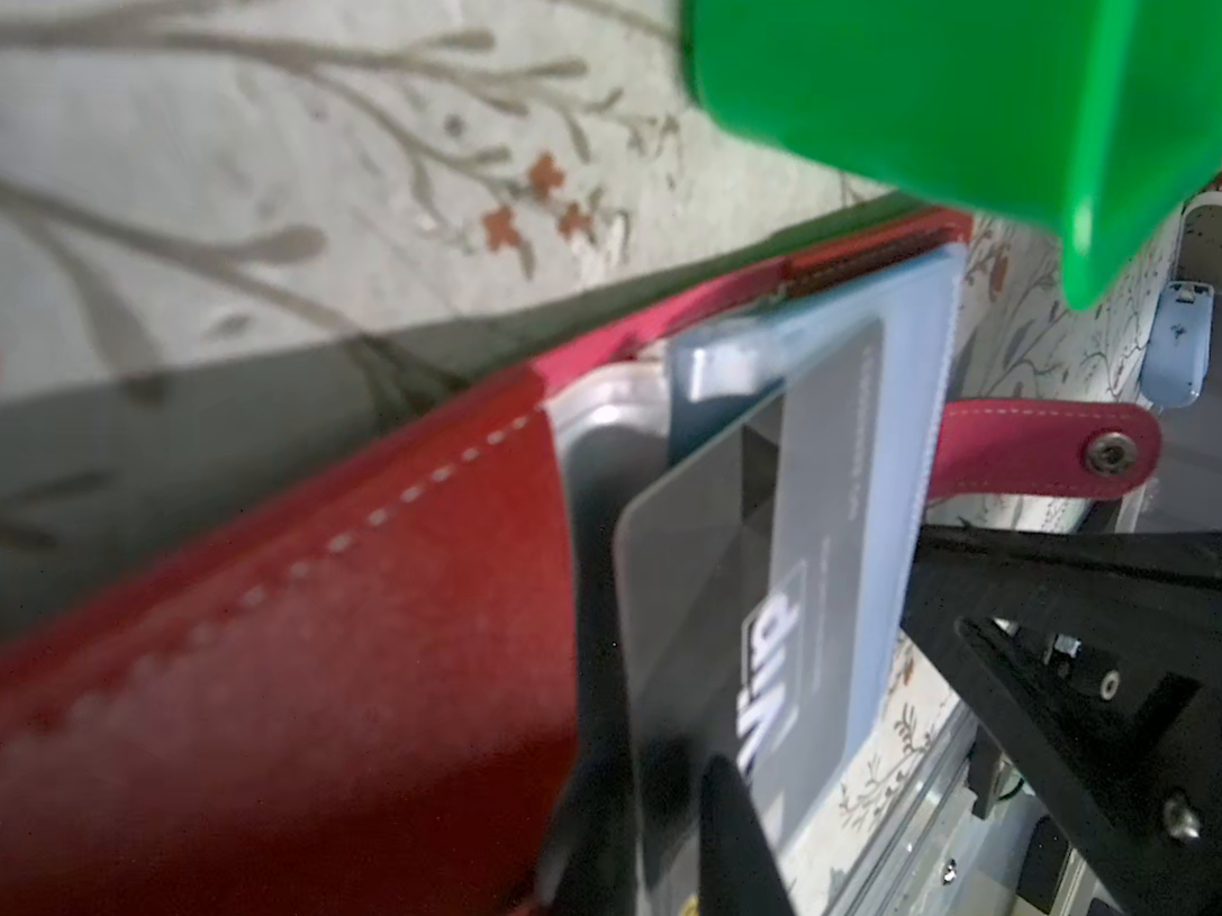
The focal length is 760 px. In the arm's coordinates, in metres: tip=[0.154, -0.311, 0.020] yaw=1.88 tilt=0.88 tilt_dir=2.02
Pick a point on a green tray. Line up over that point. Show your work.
Green tray: pixel (971, 23)
Where the gripper would land: (610, 773)
Error right in the picture ≈ 0.001 m
Error up in the picture ≈ 0.084 m
Picture right, in the arm's axes = (cos(yaw), sin(yaw)) = (cos(1.88), sin(1.88)) = (-0.304, 0.953)
Picture up, in the arm's axes = (-sin(yaw), cos(yaw)) = (-0.953, -0.304)
Move = error right · picture right + error up · picture up = 0.001 · (-0.304, 0.953) + 0.084 · (-0.953, -0.304) = (-0.080, -0.025) m
New position = tip + move = (0.154, -0.311) + (-0.080, -0.025) = (0.074, -0.336) m
Length of the move = √((-0.080)² + (-0.025)²) = 0.084 m
Lined up before moving (within 0.02 m)? 0.084 ≥ 0.02, so no
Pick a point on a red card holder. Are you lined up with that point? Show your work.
Red card holder: pixel (191, 828)
Where the gripper would land: (610, 773)
Error right in the picture ≈ -0.047 m
Error up in the picture ≈ 0.040 m (measured parallel to the ground, though from here the point appears below the landing spot)
Picture right, in the arm's axes = (cos(yaw), sin(yaw)) = (cos(1.88), sin(1.88)) = (-0.304, 0.953)
Picture up, in the arm's axes = (-sin(yaw), cos(yaw)) = (-0.953, -0.304)
Move = error right · picture right + error up · picture up = -0.047 · (-0.304, 0.953) + 0.040 · (-0.953, -0.304) = (-0.024, -0.057) m
New position = tip + move = (0.154, -0.311) + (-0.024, -0.057) = (0.130, -0.368) m
Length of the move = √((-0.024)² + (-0.057)²) = 0.062 m
Lined up (within 0.02 m)? 0.062 ≥ 0.02, so no
